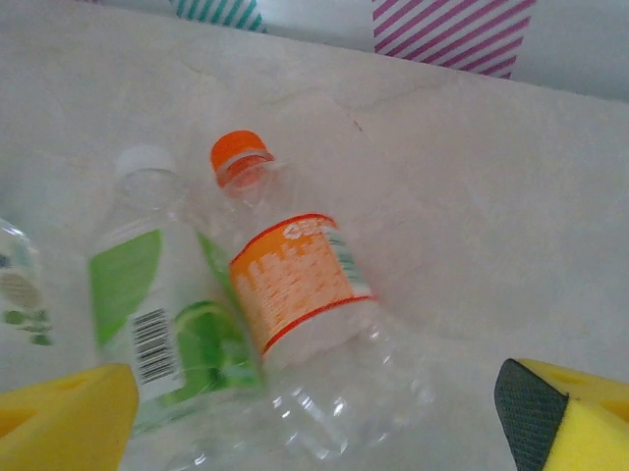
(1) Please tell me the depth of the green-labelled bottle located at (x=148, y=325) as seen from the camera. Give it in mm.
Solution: 148 millimeters
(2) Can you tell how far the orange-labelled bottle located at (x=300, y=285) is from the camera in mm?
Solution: 141 millimeters
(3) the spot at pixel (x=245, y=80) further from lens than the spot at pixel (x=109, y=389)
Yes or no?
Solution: Yes
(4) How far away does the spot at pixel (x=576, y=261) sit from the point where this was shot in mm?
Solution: 178 millimeters
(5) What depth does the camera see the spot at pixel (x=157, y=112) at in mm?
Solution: 273 millimeters
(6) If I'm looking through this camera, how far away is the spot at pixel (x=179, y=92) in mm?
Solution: 275 millimeters
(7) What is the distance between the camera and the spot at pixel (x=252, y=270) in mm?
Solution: 152 millimeters
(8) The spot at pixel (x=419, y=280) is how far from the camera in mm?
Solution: 190 millimeters
